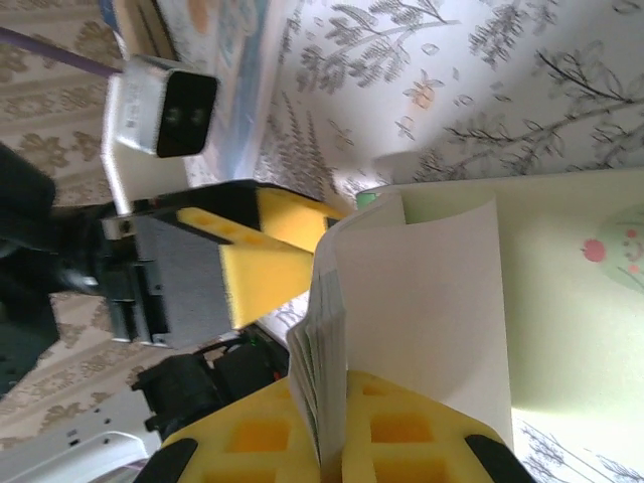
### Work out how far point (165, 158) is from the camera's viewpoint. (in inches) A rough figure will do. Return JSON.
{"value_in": 8}

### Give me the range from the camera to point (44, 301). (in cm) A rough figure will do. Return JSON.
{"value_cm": 24}

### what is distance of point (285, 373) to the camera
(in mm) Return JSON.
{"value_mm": 445}

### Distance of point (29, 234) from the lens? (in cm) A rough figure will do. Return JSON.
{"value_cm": 20}

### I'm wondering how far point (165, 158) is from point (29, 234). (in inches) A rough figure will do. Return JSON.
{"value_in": 3}

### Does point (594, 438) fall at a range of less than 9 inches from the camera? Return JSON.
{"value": true}

